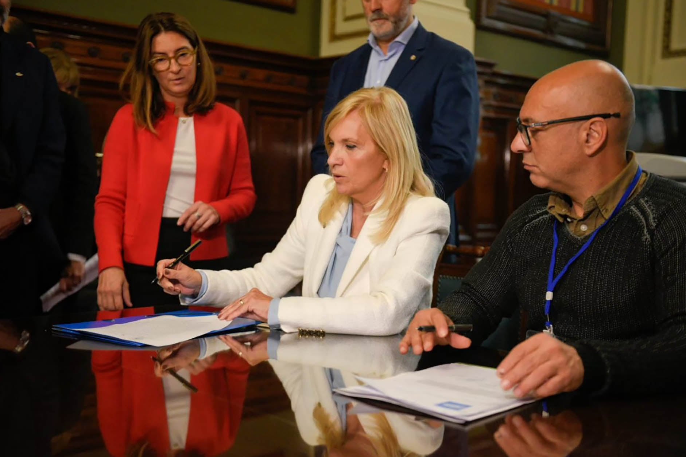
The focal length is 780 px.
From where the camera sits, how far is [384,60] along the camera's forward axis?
3.04m

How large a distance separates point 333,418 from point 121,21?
3485mm

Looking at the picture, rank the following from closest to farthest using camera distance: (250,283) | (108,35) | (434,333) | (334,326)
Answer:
1. (434,333)
2. (334,326)
3. (250,283)
4. (108,35)

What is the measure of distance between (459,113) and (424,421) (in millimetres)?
1912

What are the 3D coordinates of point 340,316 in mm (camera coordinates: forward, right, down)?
(1710, -6, 192)

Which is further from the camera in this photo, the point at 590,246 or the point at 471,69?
the point at 471,69

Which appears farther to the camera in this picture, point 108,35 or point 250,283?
point 108,35

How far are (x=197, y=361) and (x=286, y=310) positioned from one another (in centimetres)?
34

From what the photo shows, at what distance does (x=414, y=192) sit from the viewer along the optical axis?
7.00 ft

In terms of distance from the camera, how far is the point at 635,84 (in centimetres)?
541

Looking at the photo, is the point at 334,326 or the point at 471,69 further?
the point at 471,69

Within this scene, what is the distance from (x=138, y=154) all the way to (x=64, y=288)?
0.70 metres

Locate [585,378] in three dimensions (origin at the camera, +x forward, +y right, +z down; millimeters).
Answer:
(1179, 365, 227)

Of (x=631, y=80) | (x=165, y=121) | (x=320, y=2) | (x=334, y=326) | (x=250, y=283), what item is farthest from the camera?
(x=631, y=80)

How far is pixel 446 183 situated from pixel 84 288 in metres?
1.71

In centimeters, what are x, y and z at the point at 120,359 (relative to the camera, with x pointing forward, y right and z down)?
(140, -40, 23)

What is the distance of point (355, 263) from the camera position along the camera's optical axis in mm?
1974

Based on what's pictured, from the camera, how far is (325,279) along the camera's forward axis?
207 centimetres

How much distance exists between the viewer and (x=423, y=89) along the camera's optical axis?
284 centimetres

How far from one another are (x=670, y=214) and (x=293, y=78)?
135 inches

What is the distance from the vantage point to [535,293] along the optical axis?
63.4 inches

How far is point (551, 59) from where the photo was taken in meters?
5.73

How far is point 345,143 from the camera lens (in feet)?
6.97
